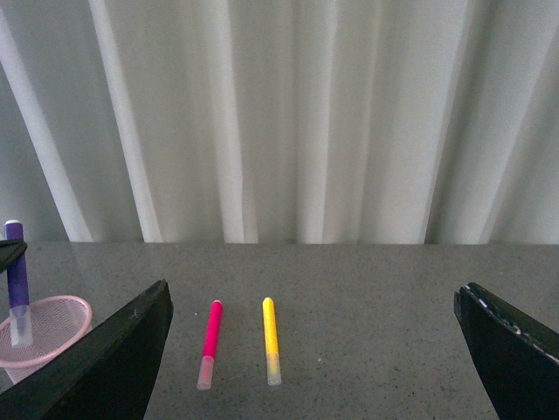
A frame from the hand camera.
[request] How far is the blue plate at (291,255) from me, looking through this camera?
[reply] not in the image
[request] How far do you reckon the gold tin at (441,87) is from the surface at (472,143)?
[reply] not in this picture
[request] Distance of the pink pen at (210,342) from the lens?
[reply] about 44 cm
